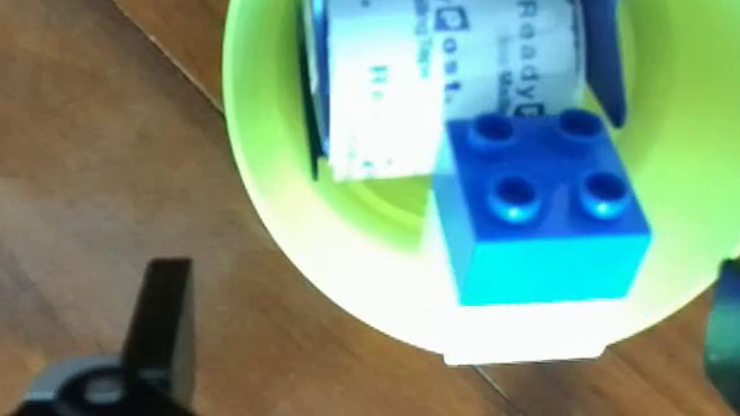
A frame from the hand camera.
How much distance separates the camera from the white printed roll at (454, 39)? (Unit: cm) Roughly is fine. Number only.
18

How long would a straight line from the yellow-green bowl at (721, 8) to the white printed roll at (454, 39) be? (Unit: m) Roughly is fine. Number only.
0.08

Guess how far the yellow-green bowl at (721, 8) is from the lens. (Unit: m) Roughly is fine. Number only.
0.22

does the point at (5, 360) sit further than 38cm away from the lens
No

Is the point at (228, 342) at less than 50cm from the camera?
Yes

